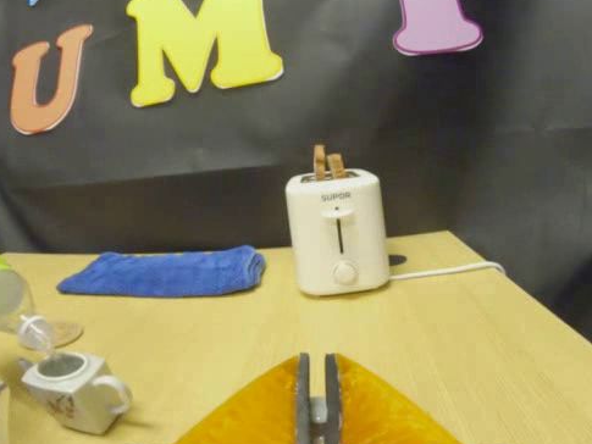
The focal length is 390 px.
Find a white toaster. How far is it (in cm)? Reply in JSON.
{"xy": [333, 205], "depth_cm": 48.6}
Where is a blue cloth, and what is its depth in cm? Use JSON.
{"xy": [219, 272], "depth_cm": 59.0}
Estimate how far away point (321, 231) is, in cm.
49.2
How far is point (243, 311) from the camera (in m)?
0.474
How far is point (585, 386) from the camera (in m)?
0.209
